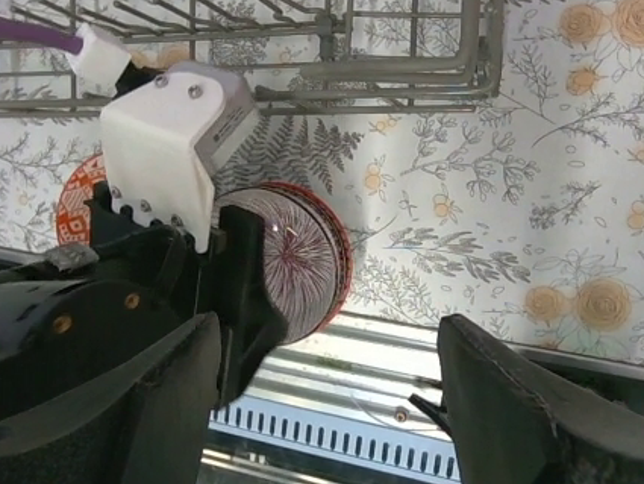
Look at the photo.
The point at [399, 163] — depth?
467 mm.

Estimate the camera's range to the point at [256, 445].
530 mm.

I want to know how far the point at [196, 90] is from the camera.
252 mm.

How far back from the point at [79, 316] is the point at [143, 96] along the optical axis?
71 mm.

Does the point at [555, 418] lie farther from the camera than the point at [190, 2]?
No.

